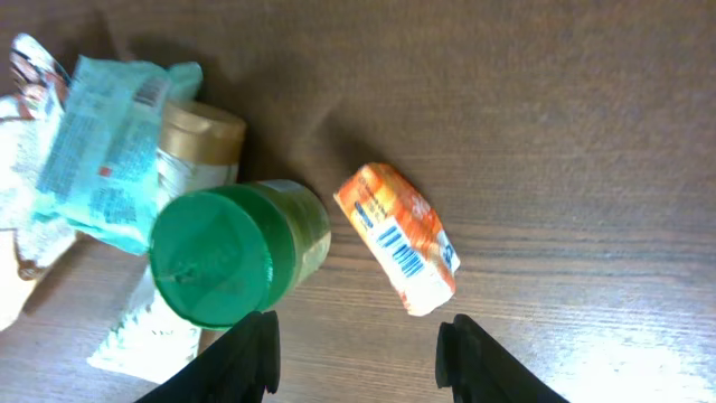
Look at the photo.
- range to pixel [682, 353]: 7.6 inches
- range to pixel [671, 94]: 7.1 inches
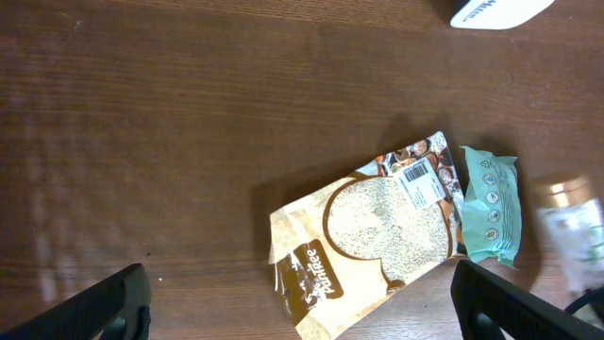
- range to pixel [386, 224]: 13.0 inches
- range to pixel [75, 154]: 11.6 inches
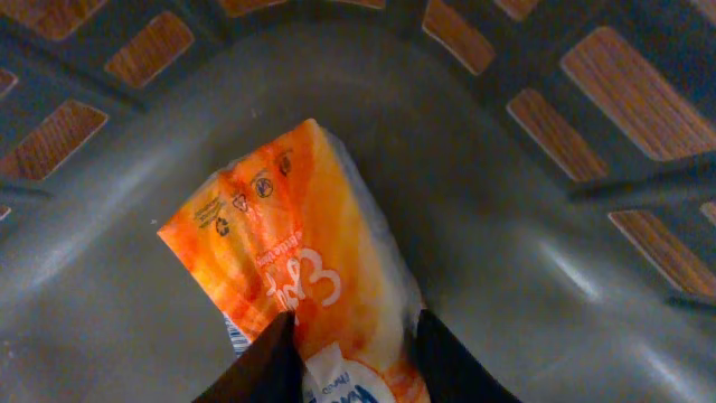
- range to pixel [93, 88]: 3.5 inches
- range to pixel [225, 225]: 3.3 inches
